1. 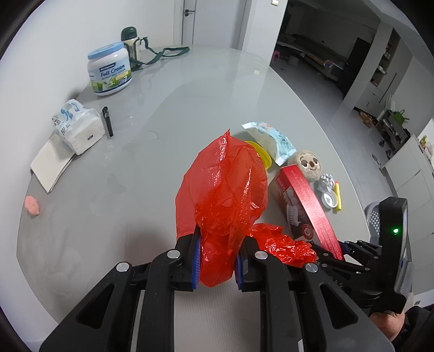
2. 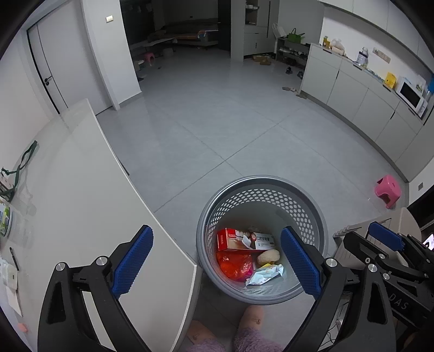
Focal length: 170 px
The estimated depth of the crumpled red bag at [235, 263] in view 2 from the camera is 16 inches.
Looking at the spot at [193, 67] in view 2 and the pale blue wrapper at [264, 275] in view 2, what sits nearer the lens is the pale blue wrapper at [264, 275] in view 2.
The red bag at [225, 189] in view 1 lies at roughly 4 inches from the camera.
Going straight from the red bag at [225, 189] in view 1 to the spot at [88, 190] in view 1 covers 11 inches.
